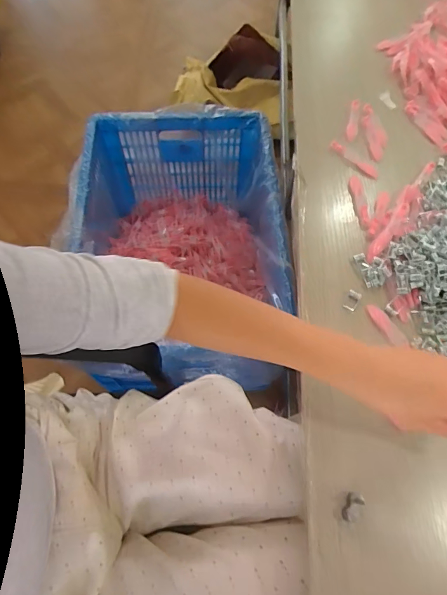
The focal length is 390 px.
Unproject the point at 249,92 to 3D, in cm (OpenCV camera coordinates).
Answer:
(9.9, -77.1, 147.5)

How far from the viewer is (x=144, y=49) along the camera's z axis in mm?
1570

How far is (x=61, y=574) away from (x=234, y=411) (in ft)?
0.773

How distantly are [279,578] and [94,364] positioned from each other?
552mm

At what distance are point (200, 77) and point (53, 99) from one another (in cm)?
63.9

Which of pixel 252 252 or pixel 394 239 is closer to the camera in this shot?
pixel 394 239

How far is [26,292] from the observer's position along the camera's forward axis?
267 mm

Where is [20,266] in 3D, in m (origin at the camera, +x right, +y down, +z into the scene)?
(-0.137, -0.021, 0.264)

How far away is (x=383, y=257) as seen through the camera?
45.3cm

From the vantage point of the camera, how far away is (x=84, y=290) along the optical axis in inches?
11.68

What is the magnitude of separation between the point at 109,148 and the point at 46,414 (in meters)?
0.875

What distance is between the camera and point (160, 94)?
1720mm

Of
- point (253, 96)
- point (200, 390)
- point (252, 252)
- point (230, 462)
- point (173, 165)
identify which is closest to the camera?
point (230, 462)

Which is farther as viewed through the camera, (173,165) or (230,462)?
(173,165)

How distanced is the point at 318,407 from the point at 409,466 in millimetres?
94

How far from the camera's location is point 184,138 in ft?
3.726

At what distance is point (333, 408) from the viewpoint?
383 millimetres

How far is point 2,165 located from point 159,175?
0.881 m

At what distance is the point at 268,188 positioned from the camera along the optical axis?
38.64 inches

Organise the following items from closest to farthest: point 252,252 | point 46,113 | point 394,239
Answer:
point 394,239 < point 252,252 < point 46,113

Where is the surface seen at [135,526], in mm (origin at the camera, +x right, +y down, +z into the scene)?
(-112, 294, 503)

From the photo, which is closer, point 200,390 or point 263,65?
point 200,390

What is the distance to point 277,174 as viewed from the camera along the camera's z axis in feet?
3.312
